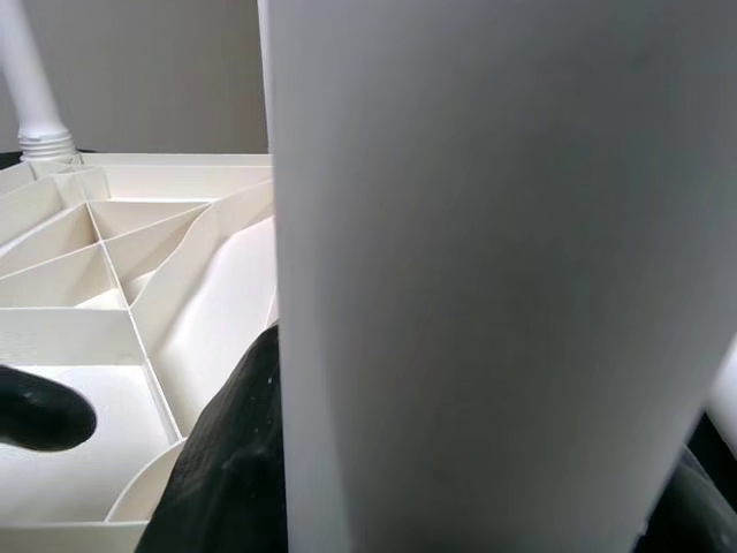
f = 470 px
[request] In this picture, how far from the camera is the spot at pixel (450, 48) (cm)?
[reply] 4.5
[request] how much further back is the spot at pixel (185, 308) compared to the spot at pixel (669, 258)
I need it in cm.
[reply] 25.9
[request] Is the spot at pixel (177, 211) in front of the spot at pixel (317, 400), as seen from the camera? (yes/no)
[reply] no
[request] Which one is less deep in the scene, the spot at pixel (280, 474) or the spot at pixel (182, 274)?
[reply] spot at pixel (280, 474)
